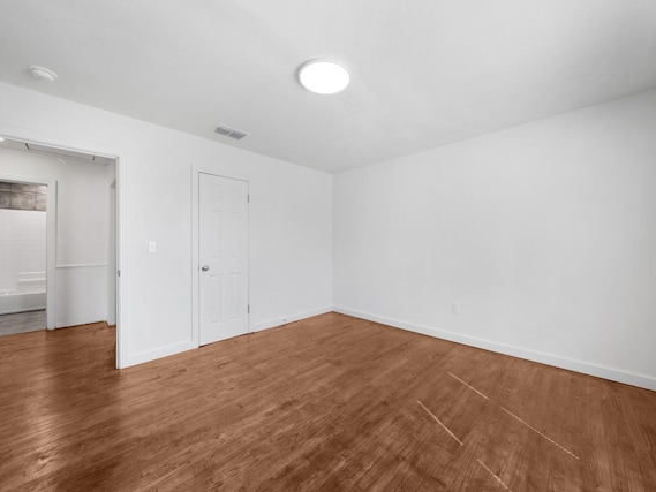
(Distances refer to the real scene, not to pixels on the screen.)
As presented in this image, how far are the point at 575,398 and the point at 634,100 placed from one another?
265 cm

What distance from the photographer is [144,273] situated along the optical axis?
2995mm

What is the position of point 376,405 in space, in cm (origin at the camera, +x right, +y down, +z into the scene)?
(39, 126, 213)

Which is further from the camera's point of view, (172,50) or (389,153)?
(389,153)

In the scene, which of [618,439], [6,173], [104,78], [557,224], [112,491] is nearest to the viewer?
[112,491]

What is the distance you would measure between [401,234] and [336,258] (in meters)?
1.45

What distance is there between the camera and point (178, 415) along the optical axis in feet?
6.66

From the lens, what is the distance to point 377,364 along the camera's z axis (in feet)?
9.34

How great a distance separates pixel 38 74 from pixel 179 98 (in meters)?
0.93

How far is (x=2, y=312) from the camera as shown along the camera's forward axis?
475cm

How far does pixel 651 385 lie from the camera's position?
2.25 m

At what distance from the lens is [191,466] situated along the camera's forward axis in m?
1.56

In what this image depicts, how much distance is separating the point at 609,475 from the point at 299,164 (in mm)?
4520

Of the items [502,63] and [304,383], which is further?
[304,383]

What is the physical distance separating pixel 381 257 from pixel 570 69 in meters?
2.96

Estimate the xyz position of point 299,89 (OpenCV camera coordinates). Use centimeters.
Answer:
(-24, -133, 230)

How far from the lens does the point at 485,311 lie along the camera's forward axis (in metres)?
3.22

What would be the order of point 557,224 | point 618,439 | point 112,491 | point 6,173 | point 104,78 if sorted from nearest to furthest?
point 112,491, point 618,439, point 104,78, point 557,224, point 6,173

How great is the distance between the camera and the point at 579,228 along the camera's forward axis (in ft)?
8.53

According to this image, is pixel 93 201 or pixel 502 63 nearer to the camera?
pixel 502 63

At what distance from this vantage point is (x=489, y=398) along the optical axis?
86.7 inches

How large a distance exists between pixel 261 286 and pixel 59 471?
8.75 ft

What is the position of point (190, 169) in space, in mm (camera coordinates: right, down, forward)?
(-1664, -925, 3335)
